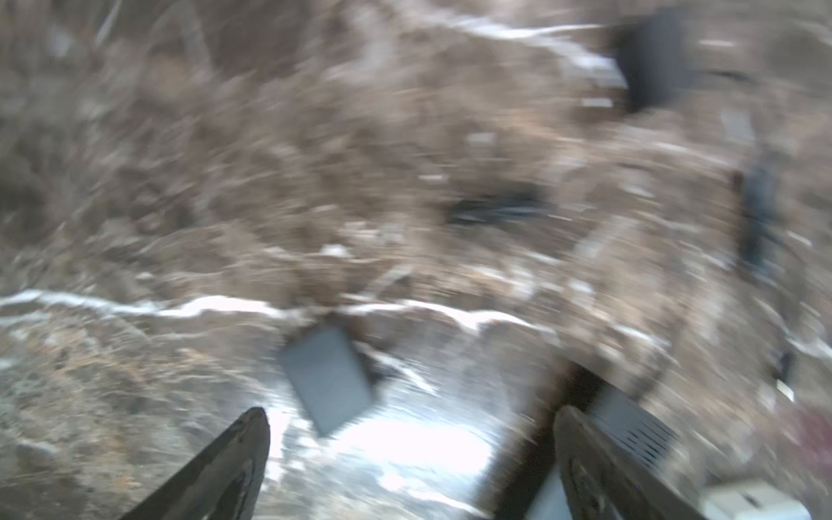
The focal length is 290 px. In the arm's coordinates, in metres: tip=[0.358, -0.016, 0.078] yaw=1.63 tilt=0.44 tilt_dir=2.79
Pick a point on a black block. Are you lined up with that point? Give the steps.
Black block: at (322, 363)
Going straight down, the gripper lands at: (383, 343)
Error right in the picture ≈ -0.032 m
Error up in the picture ≈ 0.000 m
Picture right, in the arm's axes = (cos(yaw), sin(yaw)) = (cos(1.63), sin(1.63)) = (-0.059, 0.998)
Picture up, in the arm's axes = (-sin(yaw), cos(yaw)) = (-0.998, -0.059)
Move = error right · picture right + error up · picture up = -0.032 · (-0.059, 0.998) + 0.000 · (-0.998, -0.059) = (0.002, -0.032) m
New position = tip + move = (0.358, -0.016) + (0.002, -0.032) = (0.360, -0.048) m
Length of the move = √(0.002² + (-0.032)²) = 0.032 m
Lined up (within 0.02 m)? 0.032 ≥ 0.02, so no
